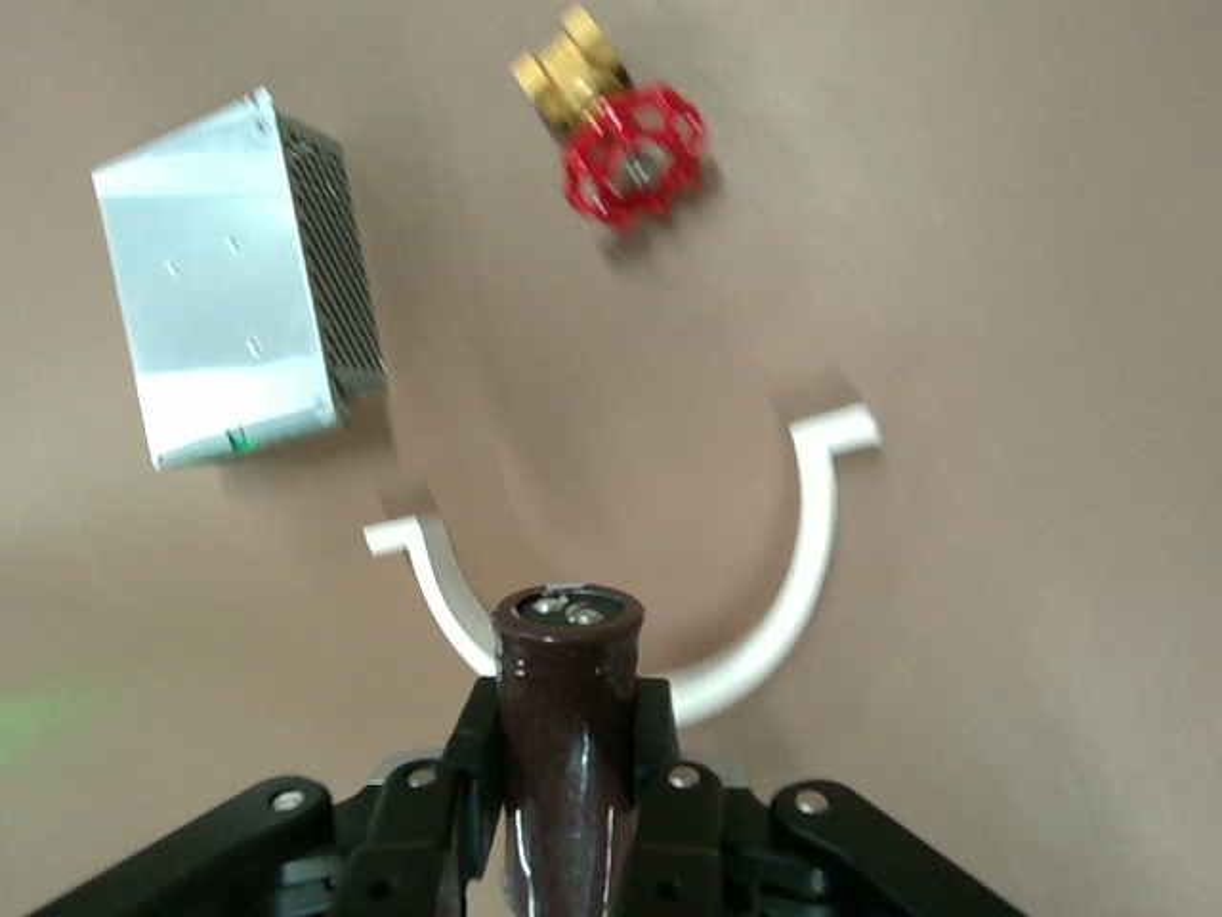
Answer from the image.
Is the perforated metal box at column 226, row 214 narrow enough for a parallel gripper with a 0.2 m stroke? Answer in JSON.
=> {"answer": true}
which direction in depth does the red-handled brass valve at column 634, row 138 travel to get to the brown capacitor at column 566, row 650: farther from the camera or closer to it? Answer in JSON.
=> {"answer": "closer"}
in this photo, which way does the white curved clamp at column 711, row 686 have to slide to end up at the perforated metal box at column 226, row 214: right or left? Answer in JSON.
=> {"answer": "left"}
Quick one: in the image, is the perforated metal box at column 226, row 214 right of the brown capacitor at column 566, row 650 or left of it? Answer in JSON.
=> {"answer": "left"}
